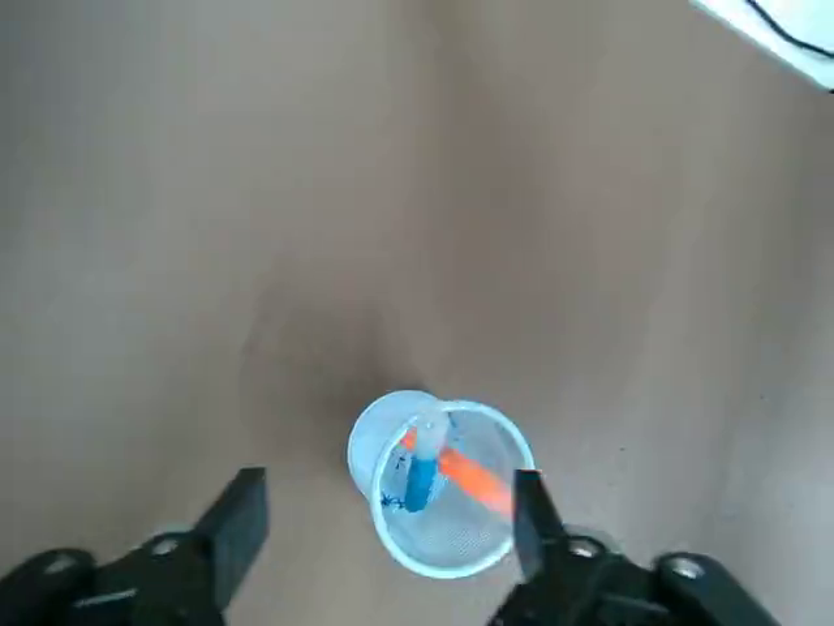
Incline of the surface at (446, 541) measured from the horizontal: 76 deg
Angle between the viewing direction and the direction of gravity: 17 deg
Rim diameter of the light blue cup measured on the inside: 8.3 centimetres
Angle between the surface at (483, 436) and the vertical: 27 deg
